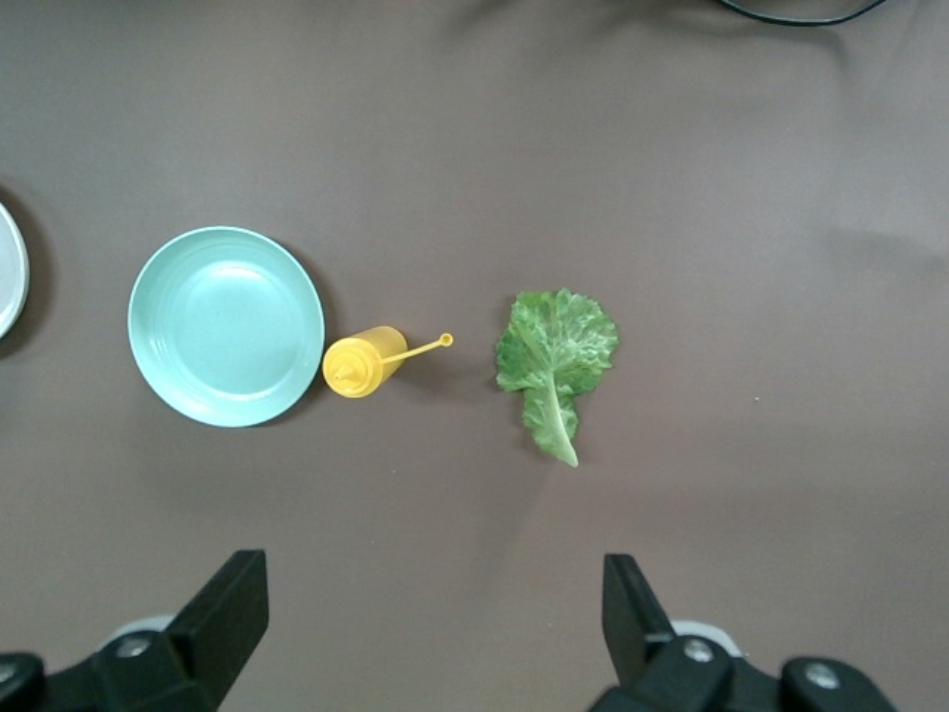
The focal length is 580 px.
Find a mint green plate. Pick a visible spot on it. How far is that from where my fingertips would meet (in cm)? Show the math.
Where the fingertips would meet: pixel (440, 567), depth ≈ 16.4 cm
Mint green plate: pixel (226, 312), depth ≈ 58.3 cm
Forward = object depth - fingertip depth = 58.3 - 16.4 = 41.9 cm
Right of the fingertips ≈ -24.6 cm
Down from the fingertips ≈ -10.7 cm
Straight-line distance = sqrt(forward^2 + right^2 + down^2) = sqrt(41.9^2 + (-24.6)^2 + (-10.7)^2) = 49.8 cm
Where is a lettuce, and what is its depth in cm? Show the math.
Position in the image: (558, 341)
Edge pixels: (529, 427), (574, 294)
Span in pixels = sqrt((574 - 529)^2 + (427 - 294)^2) = 140 px
Physical span ≈ 14.0 cm
Depth = focal length * physical span / span in pixels = 580 * 14.0 / 140 = 58.0 cm
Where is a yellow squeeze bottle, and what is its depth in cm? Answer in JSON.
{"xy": [364, 359], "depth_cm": 44.0}
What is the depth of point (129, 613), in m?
0.636
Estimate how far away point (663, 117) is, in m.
0.553
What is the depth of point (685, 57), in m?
0.545
